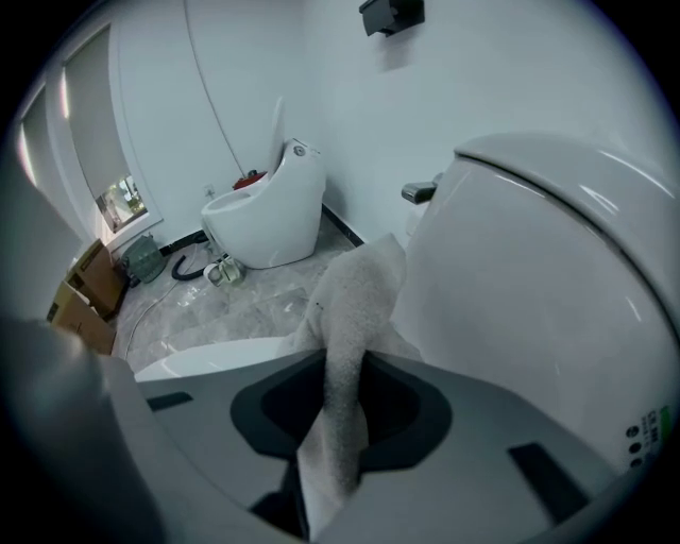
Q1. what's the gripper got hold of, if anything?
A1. a pale grey cloth

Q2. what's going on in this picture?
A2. a gripper is holding a pale cloth next to a white toilet in a bathroom, with another toilet, some cardboard boxes and a few loose items on the floor further back.

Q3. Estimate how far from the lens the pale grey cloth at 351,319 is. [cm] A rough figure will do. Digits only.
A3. 9

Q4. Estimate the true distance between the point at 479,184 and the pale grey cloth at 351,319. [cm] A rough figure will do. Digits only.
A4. 13

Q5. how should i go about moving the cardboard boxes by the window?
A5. take them one at a time and grip gently so the cardboard doesn't get crushed.

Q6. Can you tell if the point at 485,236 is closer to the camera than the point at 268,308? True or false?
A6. True

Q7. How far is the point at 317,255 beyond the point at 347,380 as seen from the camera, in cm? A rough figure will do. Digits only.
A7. 88

